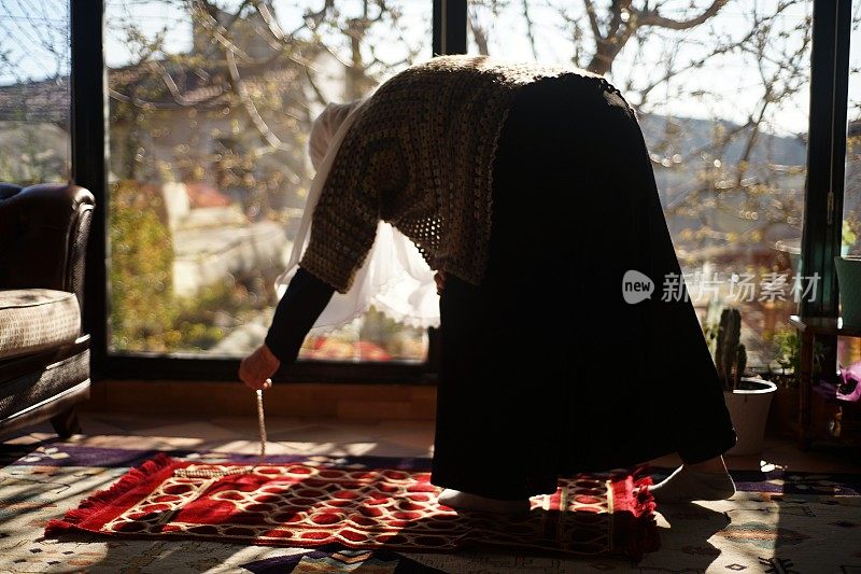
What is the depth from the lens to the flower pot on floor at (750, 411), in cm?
296.7
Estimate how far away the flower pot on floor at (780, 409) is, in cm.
327.5
